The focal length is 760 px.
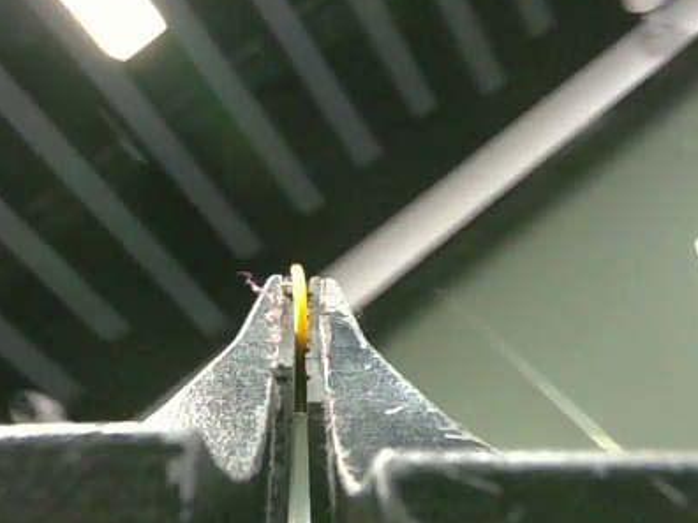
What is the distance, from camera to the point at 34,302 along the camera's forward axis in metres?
2.077

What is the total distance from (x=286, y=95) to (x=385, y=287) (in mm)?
753

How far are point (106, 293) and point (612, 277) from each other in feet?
4.636

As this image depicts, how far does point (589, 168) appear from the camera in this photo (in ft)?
5.109

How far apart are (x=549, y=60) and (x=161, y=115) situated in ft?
3.905

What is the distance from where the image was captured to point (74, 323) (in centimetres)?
216.1

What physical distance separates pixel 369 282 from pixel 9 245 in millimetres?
983

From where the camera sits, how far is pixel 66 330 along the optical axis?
2157 mm

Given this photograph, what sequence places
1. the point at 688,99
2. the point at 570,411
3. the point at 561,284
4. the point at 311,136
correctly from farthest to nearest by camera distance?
the point at 311,136 > the point at 688,99 > the point at 561,284 > the point at 570,411

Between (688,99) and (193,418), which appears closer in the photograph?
(193,418)

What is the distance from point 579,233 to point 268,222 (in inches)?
42.09

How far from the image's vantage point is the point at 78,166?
1940 mm

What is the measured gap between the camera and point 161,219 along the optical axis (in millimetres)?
2121

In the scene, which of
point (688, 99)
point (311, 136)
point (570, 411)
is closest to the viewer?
point (570, 411)

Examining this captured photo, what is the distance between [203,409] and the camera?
8.6 cm

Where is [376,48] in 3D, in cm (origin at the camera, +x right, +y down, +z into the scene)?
(7.7, -61.8, 217.5)

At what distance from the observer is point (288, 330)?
116mm

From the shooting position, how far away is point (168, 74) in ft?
6.365

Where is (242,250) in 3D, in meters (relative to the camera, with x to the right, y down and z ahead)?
(-0.323, -0.033, 2.284)

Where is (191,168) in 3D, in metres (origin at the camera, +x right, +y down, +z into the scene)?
(-0.439, -0.259, 2.077)

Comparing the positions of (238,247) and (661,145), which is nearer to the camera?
(661,145)

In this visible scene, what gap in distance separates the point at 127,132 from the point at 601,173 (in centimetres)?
117.7

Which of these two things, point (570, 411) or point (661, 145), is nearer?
point (570, 411)
